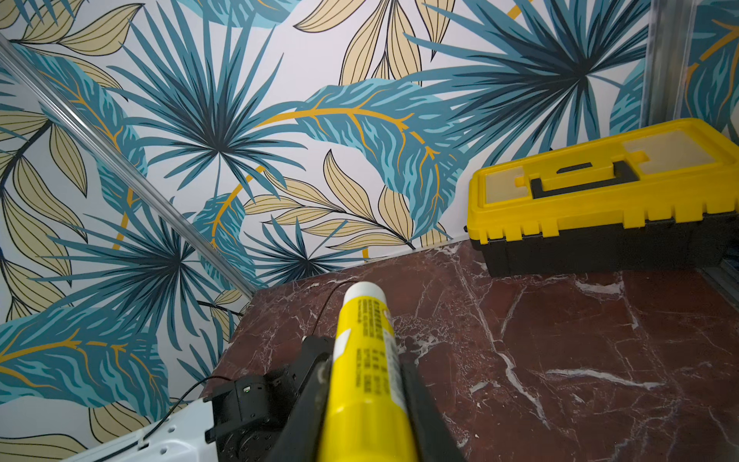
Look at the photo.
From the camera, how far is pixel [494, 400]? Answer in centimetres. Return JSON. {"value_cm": 42.0}
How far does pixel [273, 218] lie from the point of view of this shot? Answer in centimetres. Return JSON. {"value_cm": 79.8}
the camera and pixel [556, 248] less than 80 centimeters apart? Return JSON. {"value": true}
